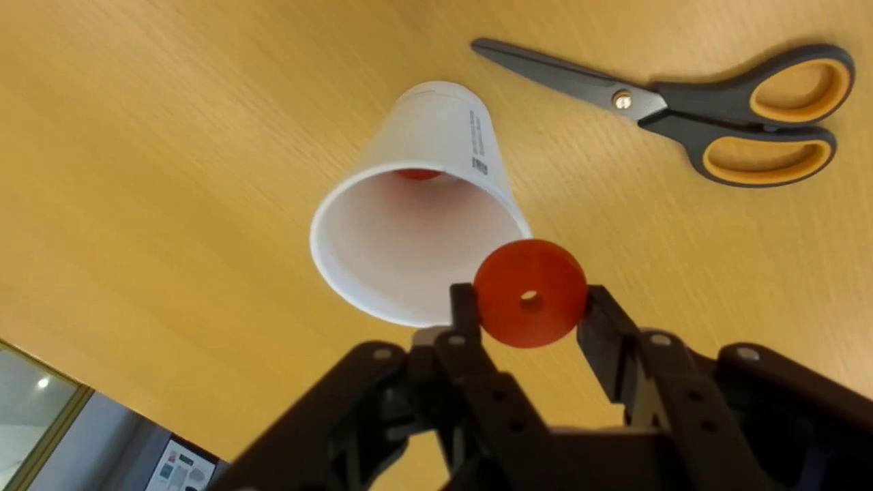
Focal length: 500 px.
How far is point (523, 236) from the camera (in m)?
0.187
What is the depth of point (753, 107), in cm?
25.1
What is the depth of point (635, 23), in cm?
23.9
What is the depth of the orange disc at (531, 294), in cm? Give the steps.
Actual span ≈ 3.4 cm
Edges: (521, 240), (542, 346)
Apparent span = √((542 - 521)² + (346 - 240)²) = 108 px
Distance from the camera = focal length × actual span / apparent span = 500 × 3.4 / 108 = 15.7 cm
